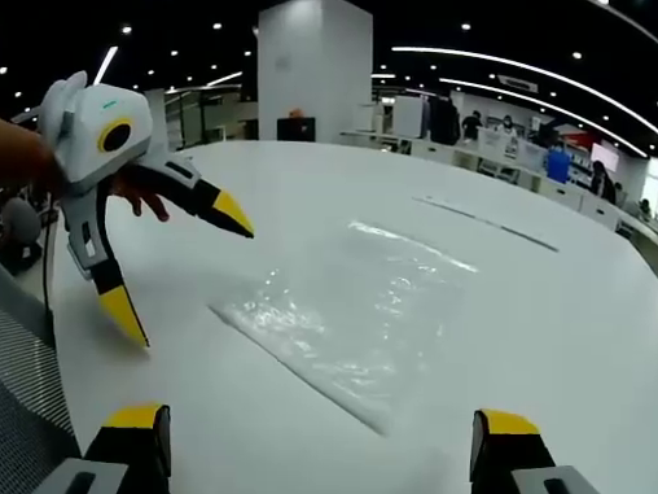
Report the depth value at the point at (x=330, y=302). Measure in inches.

8.8 inches

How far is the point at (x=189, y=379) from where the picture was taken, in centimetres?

14.6 centimetres

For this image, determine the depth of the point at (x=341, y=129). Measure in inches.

92.7 inches

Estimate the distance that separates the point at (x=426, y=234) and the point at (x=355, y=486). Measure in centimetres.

31.6 centimetres

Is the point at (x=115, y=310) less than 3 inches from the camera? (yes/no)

no

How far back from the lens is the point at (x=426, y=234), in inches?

14.0 inches

